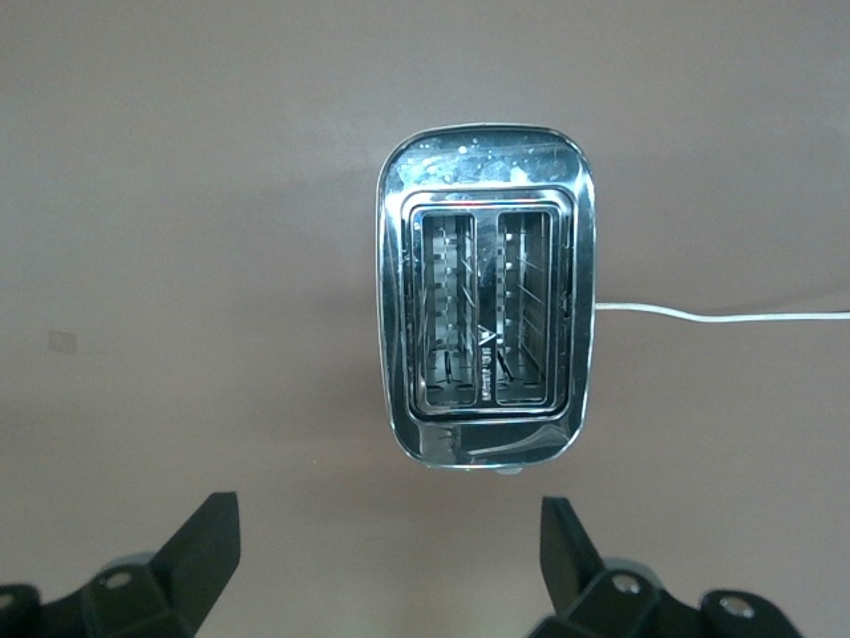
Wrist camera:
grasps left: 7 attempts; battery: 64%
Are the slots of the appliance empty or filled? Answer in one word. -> Empty
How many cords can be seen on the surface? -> There is one cord.
How long is the toaster at column 486, row 320, as best you can tell? Answer in m. -> ~0.248 m.
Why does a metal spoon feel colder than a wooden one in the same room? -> Metal conducts heat away from your hand faster than wood does.
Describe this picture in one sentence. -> A shiny metal toaster with a white cord sits on a plain greyish-beige surface, seen from above, with black gripper jaws at the bottom edge.
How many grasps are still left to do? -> 7 attempts
The toaster at column 486, row 320 — how wide is it in reality? Answer in m. -> ~0.155 m.
